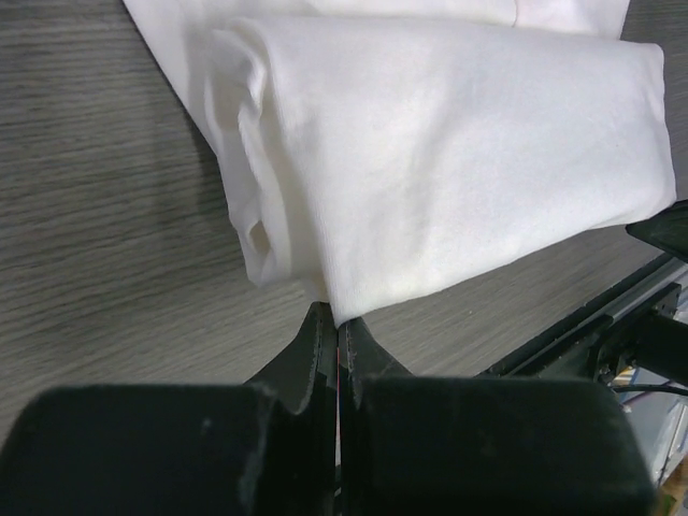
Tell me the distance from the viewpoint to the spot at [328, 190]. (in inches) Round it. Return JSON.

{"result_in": 5}

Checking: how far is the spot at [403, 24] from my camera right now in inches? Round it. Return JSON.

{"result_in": 6}

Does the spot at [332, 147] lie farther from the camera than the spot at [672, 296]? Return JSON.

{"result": false}

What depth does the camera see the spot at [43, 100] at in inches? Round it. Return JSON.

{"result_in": 5}

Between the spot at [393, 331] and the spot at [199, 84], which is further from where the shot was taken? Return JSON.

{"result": "spot at [393, 331]"}

